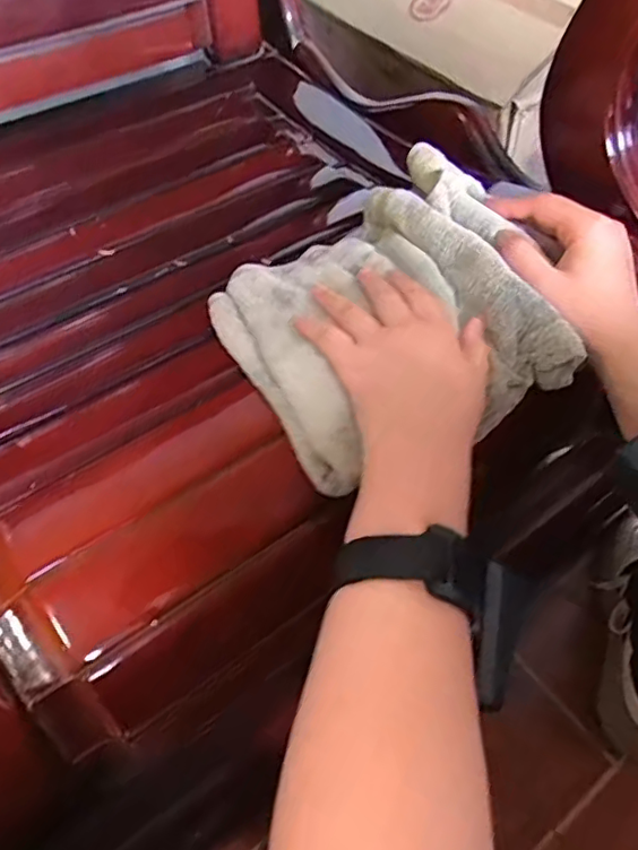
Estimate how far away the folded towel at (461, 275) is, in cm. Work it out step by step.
Endpoints: (256, 389), (512, 225)
Real size: about 19.9 cm
Size in pixels = sqrt((512 - 256)^2 + (389 - 225)^2) = 304 px
Focal length: about 630 px
Depth = focal length * real size / size in pixels = 630 * 19.9 / 304 = 41.2 cm
